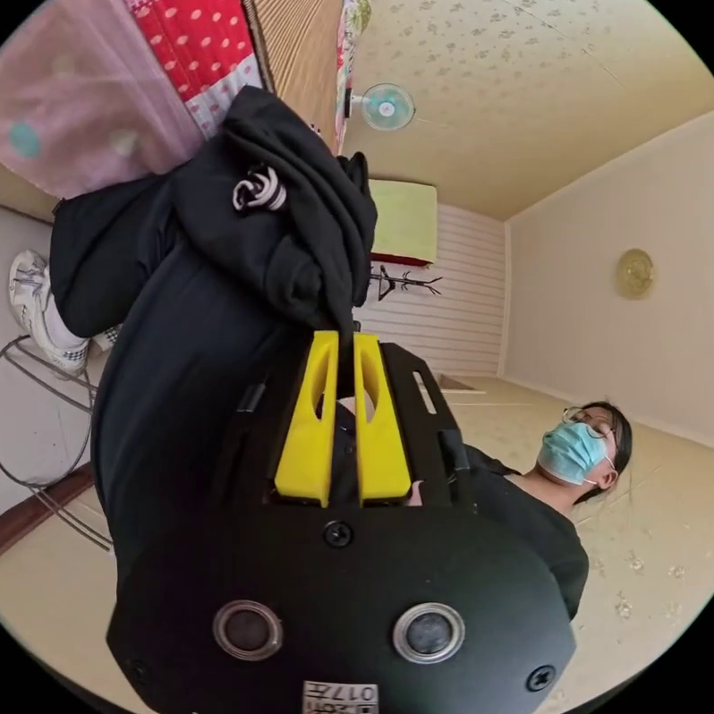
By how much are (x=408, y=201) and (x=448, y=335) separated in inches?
66.03

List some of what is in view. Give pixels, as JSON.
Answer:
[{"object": "person", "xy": [580, 454]}, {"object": "black long sleeve", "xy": [293, 222]}, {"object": "pink patchwork quilt", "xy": [105, 70]}, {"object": "white shoe", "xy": [32, 311]}]

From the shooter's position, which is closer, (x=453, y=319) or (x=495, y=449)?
(x=495, y=449)

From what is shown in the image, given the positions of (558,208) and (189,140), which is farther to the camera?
(558,208)

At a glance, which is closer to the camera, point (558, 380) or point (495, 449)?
point (495, 449)

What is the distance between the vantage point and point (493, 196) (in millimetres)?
2450

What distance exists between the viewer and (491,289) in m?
3.086

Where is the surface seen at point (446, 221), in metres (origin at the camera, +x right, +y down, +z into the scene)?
(1.177, -1.730, 2.839)

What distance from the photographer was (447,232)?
9.392 feet

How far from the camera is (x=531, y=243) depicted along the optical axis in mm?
2597

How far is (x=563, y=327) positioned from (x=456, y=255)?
1571 mm

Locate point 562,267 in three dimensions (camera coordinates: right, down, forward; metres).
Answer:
(2.329, -0.953, 2.165)

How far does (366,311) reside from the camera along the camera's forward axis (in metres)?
2.812

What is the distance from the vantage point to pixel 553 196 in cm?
207.7

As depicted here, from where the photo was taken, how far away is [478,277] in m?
3.025

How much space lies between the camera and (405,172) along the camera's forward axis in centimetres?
226.8

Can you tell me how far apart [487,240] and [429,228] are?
1.138 meters

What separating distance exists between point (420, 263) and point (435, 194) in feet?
2.796
